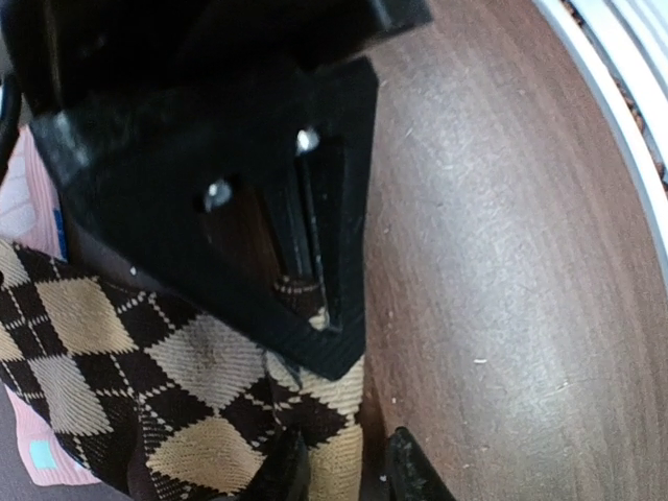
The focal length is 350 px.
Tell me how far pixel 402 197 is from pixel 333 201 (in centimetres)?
4.2

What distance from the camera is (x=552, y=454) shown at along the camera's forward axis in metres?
0.098

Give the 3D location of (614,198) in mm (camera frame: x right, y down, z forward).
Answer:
(102, -23, 104)

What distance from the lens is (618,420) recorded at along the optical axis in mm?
95

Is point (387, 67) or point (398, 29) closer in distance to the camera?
point (398, 29)

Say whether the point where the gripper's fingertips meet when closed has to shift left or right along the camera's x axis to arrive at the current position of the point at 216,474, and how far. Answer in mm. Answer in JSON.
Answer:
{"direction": "left", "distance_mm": 45}

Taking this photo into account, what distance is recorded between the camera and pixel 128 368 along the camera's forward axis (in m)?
0.109

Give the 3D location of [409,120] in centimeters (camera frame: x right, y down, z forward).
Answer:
(2.3, -5.0, 11.6)

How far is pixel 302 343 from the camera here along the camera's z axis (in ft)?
0.262

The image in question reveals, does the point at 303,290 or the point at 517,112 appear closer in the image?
the point at 303,290

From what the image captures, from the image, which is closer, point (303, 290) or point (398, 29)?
point (398, 29)

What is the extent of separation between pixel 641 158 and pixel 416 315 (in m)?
0.114

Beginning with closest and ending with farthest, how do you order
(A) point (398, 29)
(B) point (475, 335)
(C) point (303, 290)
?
1. (A) point (398, 29)
2. (C) point (303, 290)
3. (B) point (475, 335)

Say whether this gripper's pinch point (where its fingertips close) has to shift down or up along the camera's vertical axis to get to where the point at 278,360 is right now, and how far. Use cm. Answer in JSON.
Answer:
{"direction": "up", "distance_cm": 2.5}

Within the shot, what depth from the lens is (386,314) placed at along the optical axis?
0.111 metres

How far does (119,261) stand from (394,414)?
11.9 centimetres

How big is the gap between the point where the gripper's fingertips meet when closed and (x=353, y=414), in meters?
0.009

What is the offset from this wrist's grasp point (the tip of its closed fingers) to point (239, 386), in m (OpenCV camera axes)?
(-0.035, -0.012, 0.015)

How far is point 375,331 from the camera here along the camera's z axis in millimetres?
111

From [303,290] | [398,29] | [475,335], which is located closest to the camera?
[398,29]

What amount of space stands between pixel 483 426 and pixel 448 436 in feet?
0.041

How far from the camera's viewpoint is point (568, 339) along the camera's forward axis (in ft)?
0.333

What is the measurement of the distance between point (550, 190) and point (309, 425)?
0.110m

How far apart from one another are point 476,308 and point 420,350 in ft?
0.074

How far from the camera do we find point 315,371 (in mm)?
86

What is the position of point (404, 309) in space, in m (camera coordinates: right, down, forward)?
(0.020, 0.015, 0.110)

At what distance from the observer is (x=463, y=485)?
10.1cm
